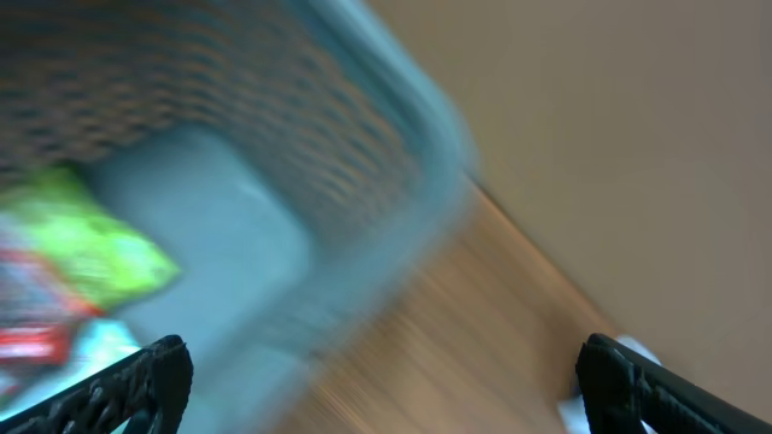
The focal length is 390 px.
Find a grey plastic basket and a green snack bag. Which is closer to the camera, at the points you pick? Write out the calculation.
Grey plastic basket: at (287, 74), depth ~ 30.7 cm
Green snack bag: at (113, 265), depth ~ 34.8 cm
Compare the depths: 30.7 < 34.8
Answer: grey plastic basket
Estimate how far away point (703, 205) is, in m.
0.426
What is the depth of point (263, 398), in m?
0.175
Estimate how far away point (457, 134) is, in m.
0.242
